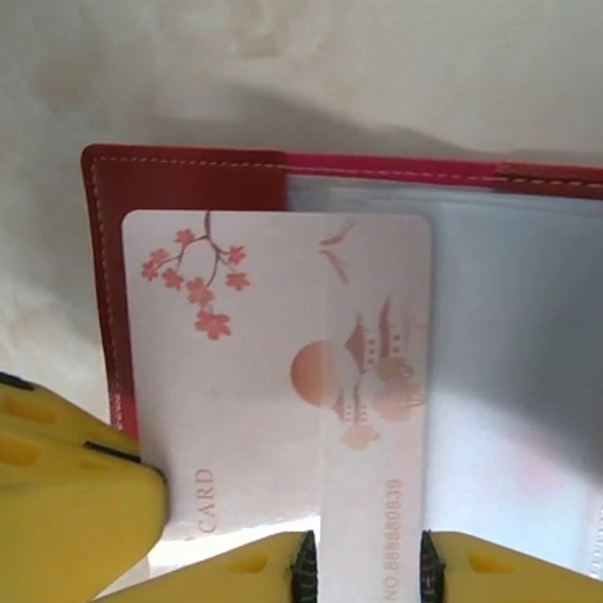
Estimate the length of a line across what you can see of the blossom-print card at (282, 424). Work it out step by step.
Physical size ≈ 5.4 cm
Opposite edges: (138, 420), (423, 428)
Apparent size = sqrt((423 - 138)^2 + (428 - 420)^2) = 285 px
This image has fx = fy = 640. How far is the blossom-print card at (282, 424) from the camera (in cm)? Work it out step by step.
Depth = focal length * physical size / apparent size = 640 * 5.4 / 285 = 12.1 cm
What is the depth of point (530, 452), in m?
0.11
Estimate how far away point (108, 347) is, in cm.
17.5
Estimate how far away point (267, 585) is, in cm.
7.3
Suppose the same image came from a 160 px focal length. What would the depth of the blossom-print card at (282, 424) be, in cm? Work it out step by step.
Depth = focal length * physical size / apparent size = 160 * 5.4 / 285 = 3.0 cm
